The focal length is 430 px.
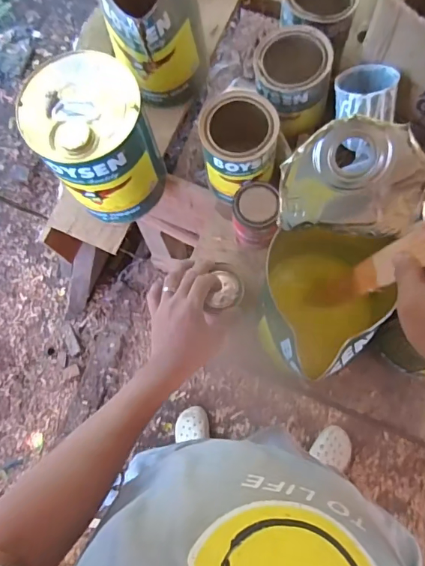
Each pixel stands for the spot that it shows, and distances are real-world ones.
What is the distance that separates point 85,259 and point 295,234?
0.843 meters

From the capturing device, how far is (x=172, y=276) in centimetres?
55.7

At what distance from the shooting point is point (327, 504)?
0.321m

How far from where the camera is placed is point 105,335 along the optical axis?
4.571 ft

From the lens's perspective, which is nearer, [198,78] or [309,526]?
[309,526]

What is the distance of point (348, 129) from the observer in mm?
392

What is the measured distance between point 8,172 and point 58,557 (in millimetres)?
1609

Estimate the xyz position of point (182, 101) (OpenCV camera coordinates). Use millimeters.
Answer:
(-53, -320, 784)

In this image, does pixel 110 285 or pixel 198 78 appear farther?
pixel 110 285

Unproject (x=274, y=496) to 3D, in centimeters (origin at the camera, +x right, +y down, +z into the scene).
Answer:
(4.7, 16.2, 31.5)

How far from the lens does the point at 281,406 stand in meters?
1.272

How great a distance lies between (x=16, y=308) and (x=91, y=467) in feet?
4.241

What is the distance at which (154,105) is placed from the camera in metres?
0.757

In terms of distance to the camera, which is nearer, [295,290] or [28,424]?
[295,290]

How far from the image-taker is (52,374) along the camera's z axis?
1.479m

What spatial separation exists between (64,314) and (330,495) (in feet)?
4.461

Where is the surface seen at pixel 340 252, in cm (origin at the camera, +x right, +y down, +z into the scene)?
(17.2, -4.0, 57.9)

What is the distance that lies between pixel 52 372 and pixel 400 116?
4.284ft

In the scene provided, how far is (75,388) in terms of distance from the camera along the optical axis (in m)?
1.471

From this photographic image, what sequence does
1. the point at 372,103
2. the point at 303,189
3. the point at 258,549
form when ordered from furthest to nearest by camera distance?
1. the point at 372,103
2. the point at 303,189
3. the point at 258,549

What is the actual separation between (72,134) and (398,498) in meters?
1.277

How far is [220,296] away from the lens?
0.571 meters

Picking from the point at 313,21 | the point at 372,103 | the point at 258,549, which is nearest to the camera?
the point at 258,549
